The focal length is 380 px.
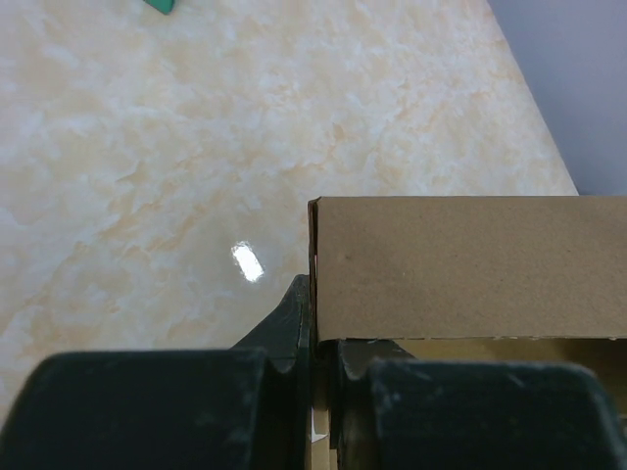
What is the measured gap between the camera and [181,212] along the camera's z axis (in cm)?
32.2

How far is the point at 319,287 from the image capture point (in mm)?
96

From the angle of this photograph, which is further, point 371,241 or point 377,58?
point 377,58

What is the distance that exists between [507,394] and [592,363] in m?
0.181

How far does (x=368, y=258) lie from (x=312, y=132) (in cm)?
32.6

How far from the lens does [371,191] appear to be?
0.430m

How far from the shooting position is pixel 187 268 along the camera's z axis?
0.316 meters

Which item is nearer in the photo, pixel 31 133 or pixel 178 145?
pixel 31 133

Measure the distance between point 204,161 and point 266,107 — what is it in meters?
0.091

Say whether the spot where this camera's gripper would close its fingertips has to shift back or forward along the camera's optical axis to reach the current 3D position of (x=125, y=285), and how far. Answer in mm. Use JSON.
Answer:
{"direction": "forward", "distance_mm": 142}

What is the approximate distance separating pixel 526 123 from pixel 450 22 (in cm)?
20.5

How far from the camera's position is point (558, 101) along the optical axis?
67.1 centimetres

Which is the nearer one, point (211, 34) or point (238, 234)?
point (238, 234)

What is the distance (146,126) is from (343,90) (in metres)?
0.222

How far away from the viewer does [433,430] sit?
0.097 ft

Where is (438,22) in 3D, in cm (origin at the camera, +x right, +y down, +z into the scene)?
(17.6, -31.4, 55.7)

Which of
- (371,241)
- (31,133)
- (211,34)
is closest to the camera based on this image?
(371,241)

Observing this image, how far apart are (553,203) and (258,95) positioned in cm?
32.7

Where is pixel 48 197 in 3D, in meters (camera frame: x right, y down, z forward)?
(-0.198, -0.028, 0.277)

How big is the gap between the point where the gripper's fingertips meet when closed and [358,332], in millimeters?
62

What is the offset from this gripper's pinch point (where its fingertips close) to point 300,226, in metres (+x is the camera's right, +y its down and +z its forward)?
(-0.019, -0.028, 0.227)

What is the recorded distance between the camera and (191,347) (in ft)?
1.003

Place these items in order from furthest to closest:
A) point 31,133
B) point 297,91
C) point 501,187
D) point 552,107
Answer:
point 552,107 > point 501,187 > point 297,91 > point 31,133

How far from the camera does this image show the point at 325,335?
0.089 m

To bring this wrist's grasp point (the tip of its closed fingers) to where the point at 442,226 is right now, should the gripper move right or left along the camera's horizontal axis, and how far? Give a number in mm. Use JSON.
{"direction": "right", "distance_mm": 33}

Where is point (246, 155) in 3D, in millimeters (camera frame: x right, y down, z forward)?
(-68, -76, 363)

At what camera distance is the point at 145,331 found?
0.957 ft
